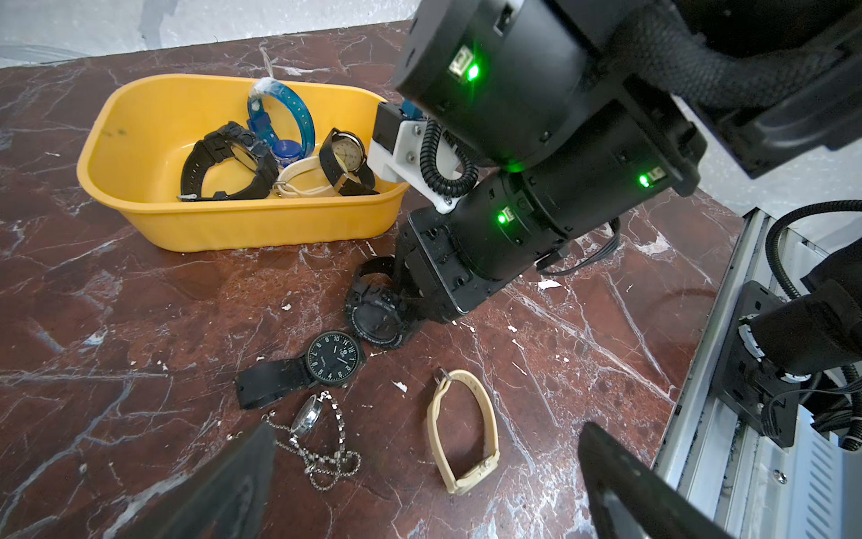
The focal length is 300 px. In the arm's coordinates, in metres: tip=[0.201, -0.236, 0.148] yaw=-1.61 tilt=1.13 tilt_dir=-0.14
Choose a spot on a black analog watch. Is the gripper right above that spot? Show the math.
Black analog watch: at (335, 359)
Where the gripper would land: (386, 478)
Gap right in the image ≈ -0.045 m
Gap up in the image ≈ 0.070 m
Image right, in the arm's axes = (cos(yaw), sin(yaw)) = (cos(-1.61), sin(-1.61)) = (-0.039, -0.999)
Image up, in the arm's axes = (-sin(yaw), cos(yaw)) = (0.999, -0.039)
Move = gap right × image right + gap up × image up = -0.045 × (-0.039, -0.999) + 0.070 × (0.999, -0.039) = (0.072, 0.042) m
New position = tip + move = (0.201, -0.236) + (0.072, 0.042) = (0.273, -0.194) m
Length of the move = √(0.072² + 0.042²) = 0.083 m
Lined up (within 0.02 m)? 0.083 ≥ 0.02, so no
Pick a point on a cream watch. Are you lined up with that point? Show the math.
Cream watch: at (462, 429)
Where the gripper would land: (386, 478)
Gap right in the image ≈ 0.056 m
Gap up in the image ≈ 0.030 m
Image right, in the arm's axes = (cos(yaw), sin(yaw)) = (cos(-1.61), sin(-1.61)) = (-0.039, -0.999)
Image up, in the arm's axes = (-sin(yaw), cos(yaw)) = (0.999, -0.039)
Move = gap right × image right + gap up × image up = 0.056 × (-0.039, -0.999) + 0.030 × (0.999, -0.039) = (0.028, -0.057) m
New position = tip + move = (0.201, -0.236) + (0.028, -0.057) = (0.229, -0.293) m
Length of the move = √(0.028² + (-0.057)²) = 0.064 m
Lined up (within 0.02 m)? 0.064 ≥ 0.02, so no
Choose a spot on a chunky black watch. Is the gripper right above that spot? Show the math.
Chunky black watch: at (373, 322)
Where the gripper would land: (386, 478)
Gap right in the image ≈ -0.020 m
Gap up in the image ≈ 0.094 m
Image right, in the arm's axes = (cos(yaw), sin(yaw)) = (cos(-1.61), sin(-1.61)) = (-0.039, -0.999)
Image up, in the arm's axes = (-sin(yaw), cos(yaw)) = (0.999, -0.039)
Move = gap right × image right + gap up × image up = -0.020 × (-0.039, -0.999) + 0.094 × (0.999, -0.039) = (0.095, 0.016) m
New position = tip + move = (0.201, -0.236) + (0.095, 0.016) = (0.296, -0.220) m
Length of the move = √(0.095² + 0.016²) = 0.096 m
Lined up (within 0.02 m)? 0.096 ≥ 0.02, so no
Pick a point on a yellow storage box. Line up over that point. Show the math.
Yellow storage box: at (140, 219)
Where the gripper would land: (386, 478)
Gap right in the image ≈ -0.190 m
Gap up in the image ≈ 0.137 m
Image right, in the arm's axes = (cos(yaw), sin(yaw)) = (cos(-1.61), sin(-1.61)) = (-0.039, -0.999)
Image up, in the arm's axes = (-sin(yaw), cos(yaw)) = (0.999, -0.039)
Move = gap right × image right + gap up × image up = -0.190 × (-0.039, -0.999) + 0.137 × (0.999, -0.039) = (0.144, 0.184) m
New position = tip + move = (0.201, -0.236) + (0.144, 0.184) = (0.345, -0.052) m
Length of the move = √(0.144² + 0.184²) = 0.234 m
Already lined up (within 0.02 m)? 0.234 ≥ 0.02, so no
